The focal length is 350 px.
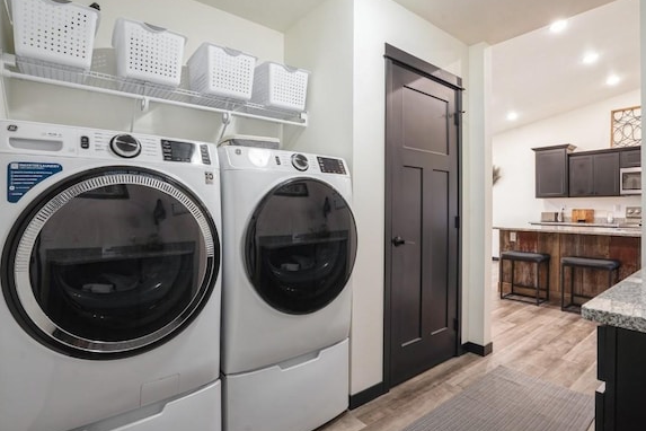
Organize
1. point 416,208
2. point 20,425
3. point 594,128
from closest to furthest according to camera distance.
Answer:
1. point 20,425
2. point 416,208
3. point 594,128

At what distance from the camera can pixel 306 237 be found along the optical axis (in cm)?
162

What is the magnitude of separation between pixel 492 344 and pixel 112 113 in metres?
3.10

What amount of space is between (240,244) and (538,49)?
177 inches

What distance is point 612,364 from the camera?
0.80 metres

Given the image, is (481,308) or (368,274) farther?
(481,308)

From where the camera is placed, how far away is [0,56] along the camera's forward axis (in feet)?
4.50

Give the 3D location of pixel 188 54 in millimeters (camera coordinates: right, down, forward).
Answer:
(-799, -959, 2052)

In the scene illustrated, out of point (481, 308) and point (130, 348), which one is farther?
point (481, 308)

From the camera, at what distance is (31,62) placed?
138cm

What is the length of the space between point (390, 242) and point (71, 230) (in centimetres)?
160

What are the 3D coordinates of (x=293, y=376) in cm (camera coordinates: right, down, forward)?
(-13, 74, 162)

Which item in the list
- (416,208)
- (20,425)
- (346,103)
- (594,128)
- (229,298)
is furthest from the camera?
(594,128)

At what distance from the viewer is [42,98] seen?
1.66m

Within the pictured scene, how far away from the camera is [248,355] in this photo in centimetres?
149

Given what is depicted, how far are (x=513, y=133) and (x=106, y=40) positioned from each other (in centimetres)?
780

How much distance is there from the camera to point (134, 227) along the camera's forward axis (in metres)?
1.18

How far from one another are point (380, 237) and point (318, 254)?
0.57m

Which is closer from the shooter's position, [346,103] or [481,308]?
[346,103]

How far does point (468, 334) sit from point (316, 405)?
1.59m

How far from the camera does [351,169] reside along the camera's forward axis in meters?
1.94

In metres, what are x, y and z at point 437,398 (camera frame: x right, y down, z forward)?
(0.69, 1.09, 2.10)

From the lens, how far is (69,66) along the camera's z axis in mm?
1404
